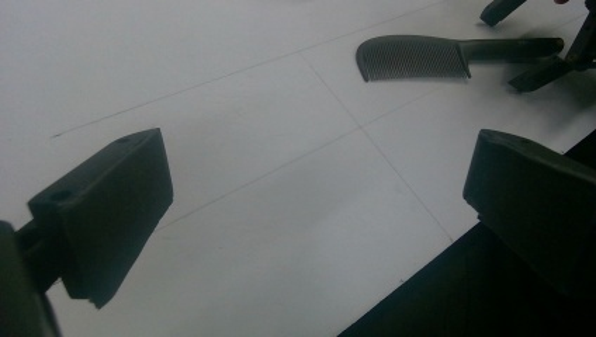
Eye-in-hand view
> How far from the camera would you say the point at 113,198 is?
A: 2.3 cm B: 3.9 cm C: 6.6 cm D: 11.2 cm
C
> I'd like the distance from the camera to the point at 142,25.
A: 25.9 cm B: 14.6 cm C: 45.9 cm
A
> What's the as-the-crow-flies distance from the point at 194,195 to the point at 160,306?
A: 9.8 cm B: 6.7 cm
B
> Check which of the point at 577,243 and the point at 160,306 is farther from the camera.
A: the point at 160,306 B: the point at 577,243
A
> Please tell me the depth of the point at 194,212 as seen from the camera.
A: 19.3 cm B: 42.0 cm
A
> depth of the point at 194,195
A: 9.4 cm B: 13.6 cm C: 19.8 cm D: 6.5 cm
C
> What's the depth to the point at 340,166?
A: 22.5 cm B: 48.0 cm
A
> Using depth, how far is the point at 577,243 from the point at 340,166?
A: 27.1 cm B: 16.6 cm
B
